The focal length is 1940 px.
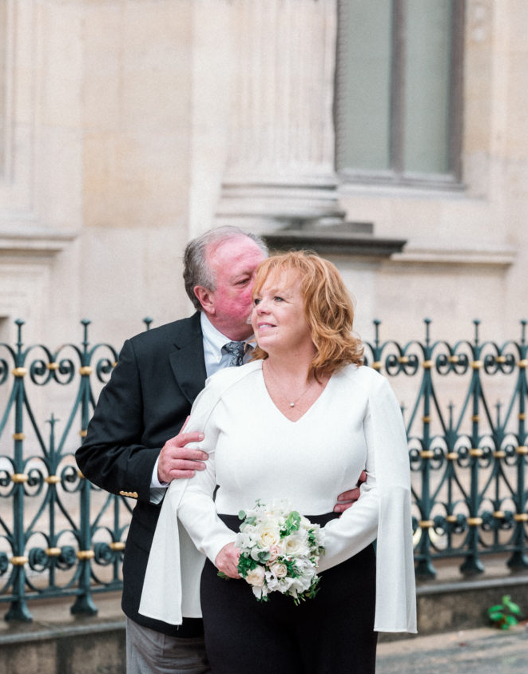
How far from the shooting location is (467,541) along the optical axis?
1048 cm

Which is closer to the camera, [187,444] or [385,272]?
[187,444]

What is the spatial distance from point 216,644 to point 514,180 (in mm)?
10992

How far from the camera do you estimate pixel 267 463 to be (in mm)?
4759

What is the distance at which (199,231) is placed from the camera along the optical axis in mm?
12100

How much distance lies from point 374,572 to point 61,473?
4.07 meters

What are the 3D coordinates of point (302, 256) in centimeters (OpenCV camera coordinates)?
(10, -20, 483)

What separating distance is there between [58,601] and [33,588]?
0.45m

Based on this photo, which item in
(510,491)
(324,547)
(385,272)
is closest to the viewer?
(324,547)

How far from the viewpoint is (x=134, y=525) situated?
525 cm

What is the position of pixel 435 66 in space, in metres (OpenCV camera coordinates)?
(1.36, -2.13, 15.42)

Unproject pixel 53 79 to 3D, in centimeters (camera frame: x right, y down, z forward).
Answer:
(-136, -166, 1258)

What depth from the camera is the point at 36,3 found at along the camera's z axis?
1244 centimetres

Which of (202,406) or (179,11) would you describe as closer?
(202,406)

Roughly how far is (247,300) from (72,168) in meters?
7.80

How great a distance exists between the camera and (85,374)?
867 centimetres

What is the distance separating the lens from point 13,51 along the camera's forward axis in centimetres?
1242

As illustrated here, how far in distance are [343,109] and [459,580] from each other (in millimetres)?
5413

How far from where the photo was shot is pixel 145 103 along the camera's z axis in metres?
12.5

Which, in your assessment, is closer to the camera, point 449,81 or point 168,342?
point 168,342

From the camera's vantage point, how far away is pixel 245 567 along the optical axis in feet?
15.2

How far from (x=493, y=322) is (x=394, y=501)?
10651 millimetres

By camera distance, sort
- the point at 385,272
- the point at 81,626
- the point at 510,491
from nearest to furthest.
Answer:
the point at 81,626 → the point at 510,491 → the point at 385,272
